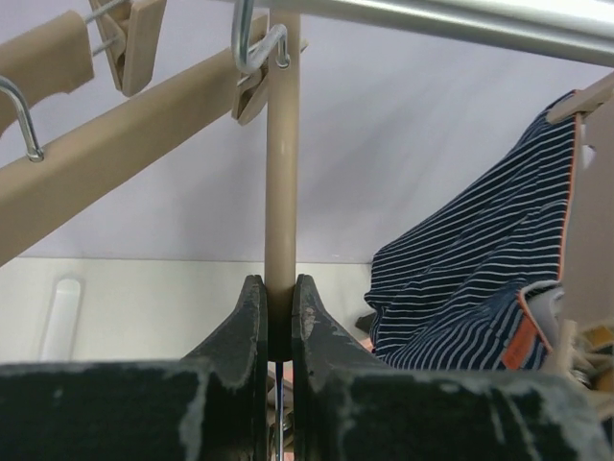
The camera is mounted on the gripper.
Query: Looking at this photo, what's the depth of the point at (61, 167)?
1) 0.14 m
2) 0.28 m
3) 0.56 m
Result: 1
Query: Looking at this photo, what's the depth of the point at (569, 263)?
1) 0.38 m
2) 0.69 m
3) 1.25 m
4) 0.21 m
Result: 4
Query: Looking at this photo, what's the depth of the point at (27, 231)?
1) 0.25 m
2) 0.05 m
3) 0.08 m
4) 0.14 m
Result: 4
